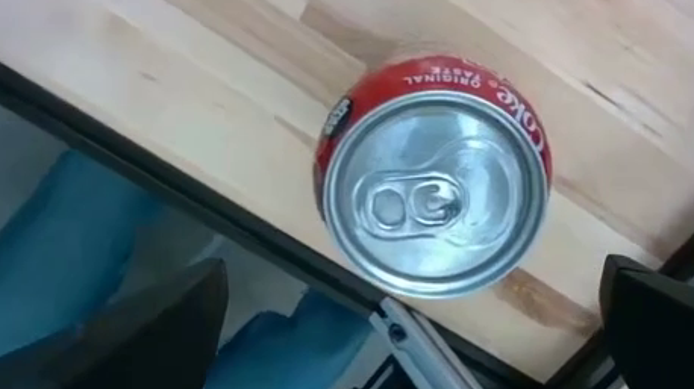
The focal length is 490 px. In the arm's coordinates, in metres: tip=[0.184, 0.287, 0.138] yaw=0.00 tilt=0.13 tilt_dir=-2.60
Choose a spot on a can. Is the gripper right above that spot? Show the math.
Can: at (431, 171)
Going straight down, the gripper lands at: (422, 237)
Gap right in the picture: about 0.001 m
Gap up in the picture: about 0.018 m
Picture right, in the arm's axes = (cos(yaw), sin(yaw)) = (cos(0.00), sin(0.00)) = (1.000, 0.000)
Picture up, in the arm's axes = (-sin(yaw), cos(yaw)) = (0.000, 1.000)
Move = gap right * picture right + gap up * picture up = 0.001 * (1.000, 0.000) + 0.018 * (0.000, 1.000) = (0.001, 0.018) m
Goal = tip + move = (0.184, 0.287) + (0.001, 0.018) = (0.185, 0.305) m
Distance to move = sqrt(0.001^2 + 0.018^2) = 0.018 m
Lined up (within 0.02 m)? 0.018 < 0.02, so yes
